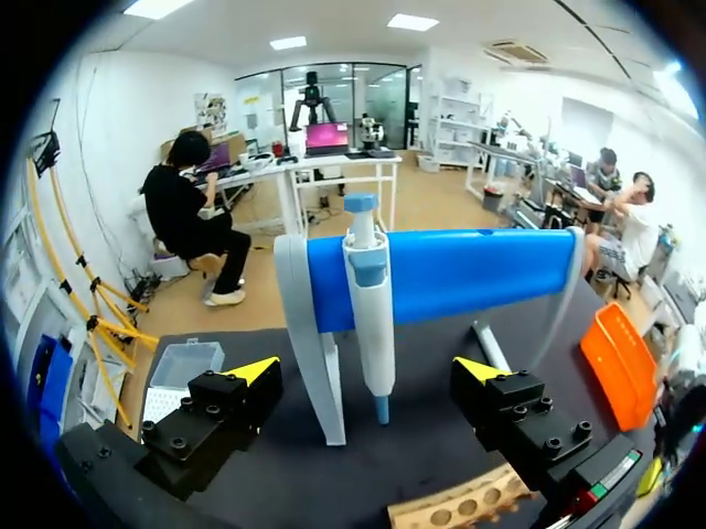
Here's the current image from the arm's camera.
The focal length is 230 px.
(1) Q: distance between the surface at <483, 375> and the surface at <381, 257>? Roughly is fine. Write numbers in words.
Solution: seven centimetres
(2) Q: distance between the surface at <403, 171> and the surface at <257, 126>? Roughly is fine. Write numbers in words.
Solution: three hundred forty-eight centimetres
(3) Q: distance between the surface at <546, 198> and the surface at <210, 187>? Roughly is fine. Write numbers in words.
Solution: three hundred seven centimetres
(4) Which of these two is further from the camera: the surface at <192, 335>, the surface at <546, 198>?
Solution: the surface at <546, 198>
